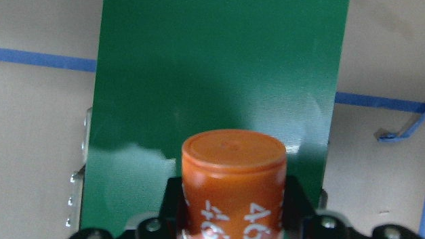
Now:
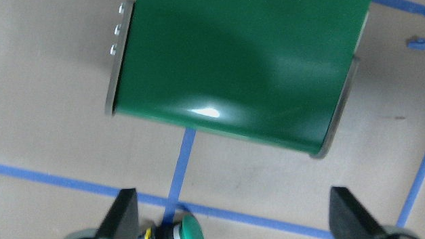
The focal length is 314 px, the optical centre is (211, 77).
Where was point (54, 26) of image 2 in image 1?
[14, 175]
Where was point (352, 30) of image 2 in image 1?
[315, 167]
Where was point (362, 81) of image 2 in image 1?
[339, 180]
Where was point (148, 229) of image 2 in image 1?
out of view
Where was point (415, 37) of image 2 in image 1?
[384, 131]
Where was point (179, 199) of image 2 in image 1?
out of view
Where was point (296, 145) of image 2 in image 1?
out of view
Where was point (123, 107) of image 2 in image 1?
out of view
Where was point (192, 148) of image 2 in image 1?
out of view
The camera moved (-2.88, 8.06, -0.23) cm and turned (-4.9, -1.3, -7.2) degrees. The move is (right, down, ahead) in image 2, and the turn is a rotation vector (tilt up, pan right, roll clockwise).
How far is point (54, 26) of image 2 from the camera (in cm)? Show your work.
In image 1: (14, 175)
Lens distortion: small
Without the rotation = (14, 175) rotated by (4.9, 1.3, 7.2) degrees = (19, 121)
Parallax in y = 121 − 26 = 95 px
Pixels from centre = 121 − 77 = 44 px
Depth = (focal length × move down − pixels from centre × move ahead) ÷ parallax = (314 × 8.06 − 44 × (-0.23)) ÷ 95 = (2530.84 − (-10.12)) ÷ 95 = 2540.96 ÷ 95 = 26.7 cm
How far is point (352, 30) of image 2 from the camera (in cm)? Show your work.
In image 1: (315, 167)
Lens distortion: small
Without the rotation = (315, 167) rotated by (4.9, 1.3, 7.2) degrees = (310, 152)
Parallax in y = 152 − 30 = 122 px
Pixels from centre = 152 − 77 = 75 px
Depth = (focal length × move down − pixels from centre × move ahead) ÷ parallax = (314 × 8.06 − 75 × (-0.23)) ÷ 122 = (2530.84 − (-17.25)) ÷ 122 = 2548.09 ÷ 122 = 20.9 cm
